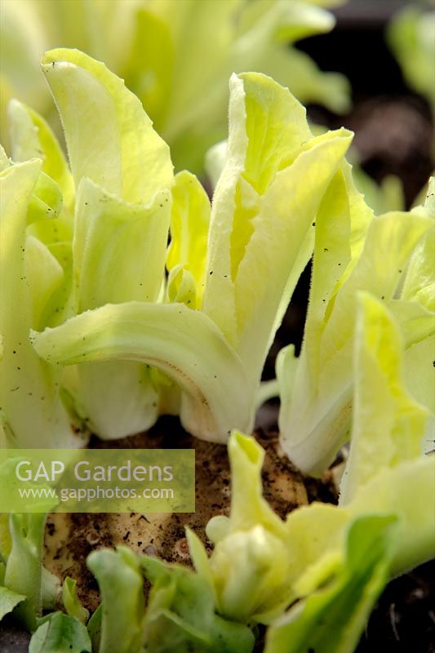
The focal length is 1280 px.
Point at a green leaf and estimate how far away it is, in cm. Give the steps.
Pixel: (264, 213)
Opposite edges: (250, 372), (281, 88)
Apparent size = √((281 − 250)² + (372 − 88)²) = 286 px
Physical size ≈ 5.0 cm
Distance from the camera = focal length × physical size ÷ apparent size = 1280 × 5.0 ÷ 286 = 22.4 cm
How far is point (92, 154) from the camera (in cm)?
22.8
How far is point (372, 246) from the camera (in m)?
0.212
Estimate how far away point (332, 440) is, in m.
0.244
